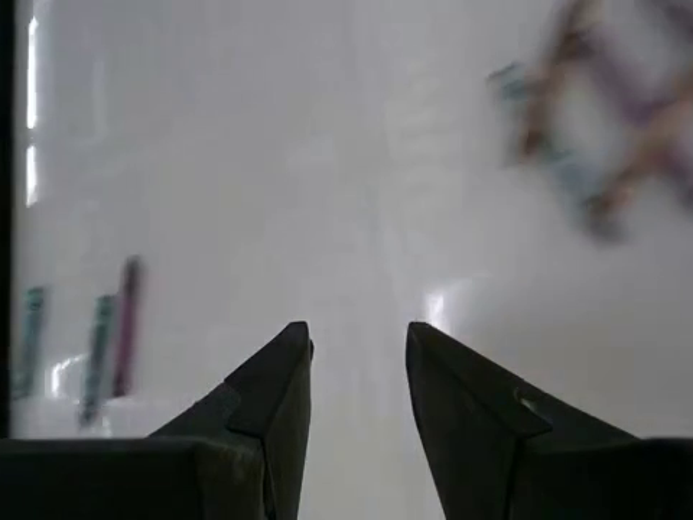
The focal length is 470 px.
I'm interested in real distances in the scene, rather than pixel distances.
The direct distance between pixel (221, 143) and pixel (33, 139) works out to 20.3 cm.
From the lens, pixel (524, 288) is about 21.3 cm away.
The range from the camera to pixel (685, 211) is 19.1 cm.
